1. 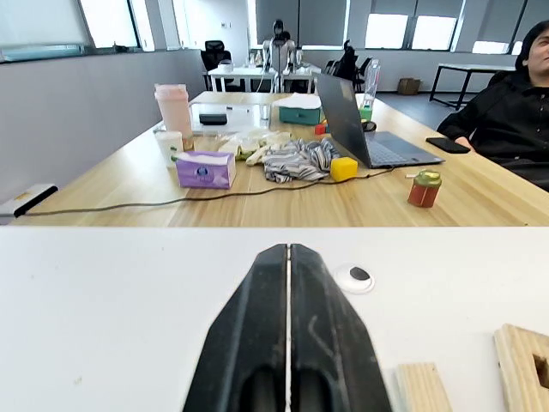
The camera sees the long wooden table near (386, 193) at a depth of 598 millimeters.
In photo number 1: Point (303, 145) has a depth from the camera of 730 millimeters.
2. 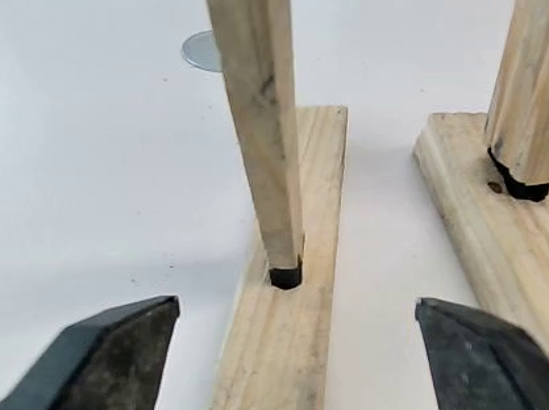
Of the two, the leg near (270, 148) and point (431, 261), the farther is point (431, 261).
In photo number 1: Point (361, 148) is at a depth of 724 millimeters.
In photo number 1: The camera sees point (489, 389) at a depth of 249 millimeters.
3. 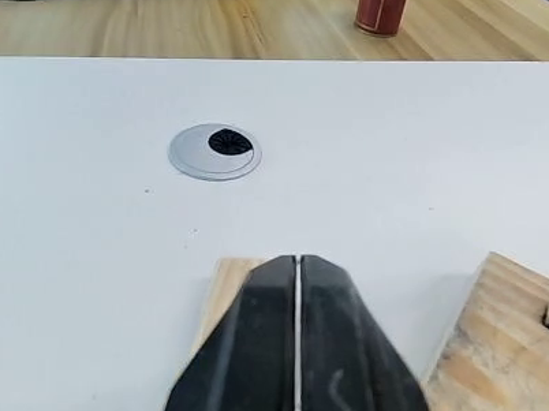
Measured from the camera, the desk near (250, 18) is 473 millimeters away.
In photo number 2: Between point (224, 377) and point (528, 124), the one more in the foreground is point (224, 377).
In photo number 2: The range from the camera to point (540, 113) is 153 millimeters.
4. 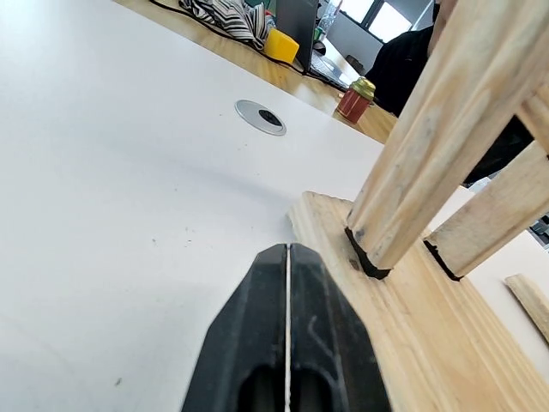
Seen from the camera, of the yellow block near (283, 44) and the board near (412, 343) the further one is the yellow block.
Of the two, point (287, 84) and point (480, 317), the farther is point (287, 84).
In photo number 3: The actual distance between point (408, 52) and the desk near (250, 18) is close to 178 millimeters.
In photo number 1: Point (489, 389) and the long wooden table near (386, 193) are 422 millimeters apart.
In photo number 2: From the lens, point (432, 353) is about 85 millimeters away.
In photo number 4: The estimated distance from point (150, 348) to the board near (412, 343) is 112 millimeters.
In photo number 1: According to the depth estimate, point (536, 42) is 932 millimeters from the camera.
